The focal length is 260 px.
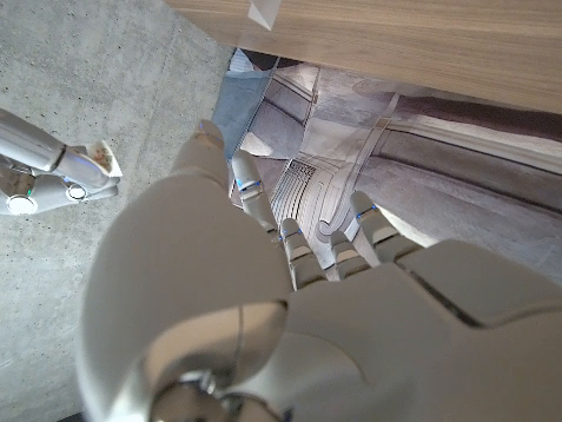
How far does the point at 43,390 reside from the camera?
3.137ft

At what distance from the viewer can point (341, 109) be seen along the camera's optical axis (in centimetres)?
60.7

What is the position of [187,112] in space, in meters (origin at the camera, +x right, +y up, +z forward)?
(-0.320, 0.308, 0.886)

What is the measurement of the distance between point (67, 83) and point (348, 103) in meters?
0.698

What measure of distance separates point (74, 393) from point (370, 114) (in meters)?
1.485

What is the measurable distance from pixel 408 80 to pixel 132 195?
848 millimetres

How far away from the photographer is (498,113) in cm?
41.6

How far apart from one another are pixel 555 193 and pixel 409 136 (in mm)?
206

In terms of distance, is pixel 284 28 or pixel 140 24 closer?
pixel 284 28

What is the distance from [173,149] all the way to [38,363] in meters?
0.873

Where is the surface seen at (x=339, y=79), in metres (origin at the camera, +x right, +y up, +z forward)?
(0.131, 0.271, 0.606)

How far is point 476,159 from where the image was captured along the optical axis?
1.366 feet

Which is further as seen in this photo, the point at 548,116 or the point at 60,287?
the point at 60,287

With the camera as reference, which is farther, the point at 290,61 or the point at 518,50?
the point at 290,61

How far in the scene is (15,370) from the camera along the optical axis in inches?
33.68

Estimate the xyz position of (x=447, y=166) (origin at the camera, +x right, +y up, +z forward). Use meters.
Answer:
(0.265, 0.065, 0.437)

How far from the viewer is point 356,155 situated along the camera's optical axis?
0.549 meters

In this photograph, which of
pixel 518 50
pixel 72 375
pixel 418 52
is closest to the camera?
pixel 518 50

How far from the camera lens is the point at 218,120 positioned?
89.2 cm

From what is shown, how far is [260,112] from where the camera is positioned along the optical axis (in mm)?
741

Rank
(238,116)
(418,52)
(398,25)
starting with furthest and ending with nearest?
1. (238,116)
2. (418,52)
3. (398,25)

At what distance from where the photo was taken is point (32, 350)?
0.866 m

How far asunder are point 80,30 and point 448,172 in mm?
856
